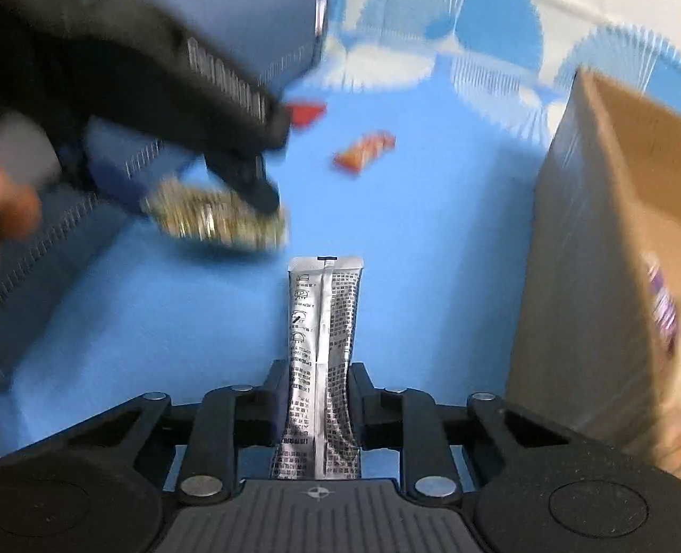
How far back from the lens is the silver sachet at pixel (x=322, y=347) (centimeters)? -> It's about 13.9 centimeters away.
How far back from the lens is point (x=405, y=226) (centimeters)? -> It's about 29.3 centimeters away.
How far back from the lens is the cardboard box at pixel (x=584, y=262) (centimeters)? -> It's about 15.7 centimeters away.
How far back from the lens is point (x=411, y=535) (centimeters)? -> It's about 4.6 centimeters away.
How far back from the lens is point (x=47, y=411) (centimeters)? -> It's about 17.1 centimeters away.
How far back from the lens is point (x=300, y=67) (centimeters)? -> It's about 48.6 centimeters away.
